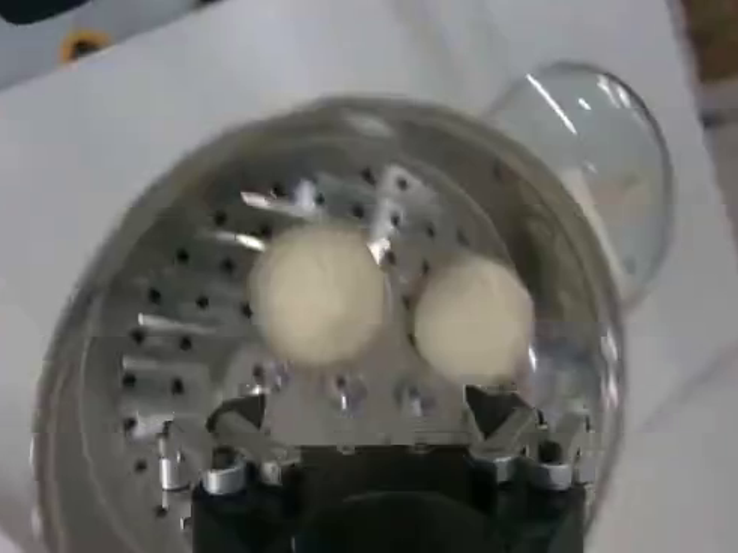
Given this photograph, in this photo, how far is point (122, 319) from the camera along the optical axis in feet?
0.783

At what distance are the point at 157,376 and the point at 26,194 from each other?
0.208 metres

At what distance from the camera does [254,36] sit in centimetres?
40.9

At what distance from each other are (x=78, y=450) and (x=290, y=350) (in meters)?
0.110

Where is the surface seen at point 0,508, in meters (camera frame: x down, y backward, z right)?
(0.174, -0.348, -0.277)

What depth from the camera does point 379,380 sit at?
0.303 metres

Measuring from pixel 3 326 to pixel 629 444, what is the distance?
0.653 meters

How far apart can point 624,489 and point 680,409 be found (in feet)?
0.474

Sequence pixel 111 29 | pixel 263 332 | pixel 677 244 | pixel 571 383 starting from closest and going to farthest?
1. pixel 263 332
2. pixel 571 383
3. pixel 677 244
4. pixel 111 29

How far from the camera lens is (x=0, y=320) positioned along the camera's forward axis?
343 millimetres

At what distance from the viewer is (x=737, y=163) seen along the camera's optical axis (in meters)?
1.175

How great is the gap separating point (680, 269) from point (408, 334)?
47.9cm

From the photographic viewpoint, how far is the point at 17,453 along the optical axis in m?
0.351

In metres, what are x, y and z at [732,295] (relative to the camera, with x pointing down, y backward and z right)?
(0.025, -0.662, 0.479)

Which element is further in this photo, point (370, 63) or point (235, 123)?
point (370, 63)

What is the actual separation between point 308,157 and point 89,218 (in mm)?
203

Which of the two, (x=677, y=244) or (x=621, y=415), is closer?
(x=621, y=415)

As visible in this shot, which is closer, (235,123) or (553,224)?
(553,224)

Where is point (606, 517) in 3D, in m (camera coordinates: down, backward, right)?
(0.253, -0.517, 0.248)

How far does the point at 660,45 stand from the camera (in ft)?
1.931

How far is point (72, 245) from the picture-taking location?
361 millimetres

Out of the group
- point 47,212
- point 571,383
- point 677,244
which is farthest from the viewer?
point 677,244

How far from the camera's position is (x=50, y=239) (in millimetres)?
355
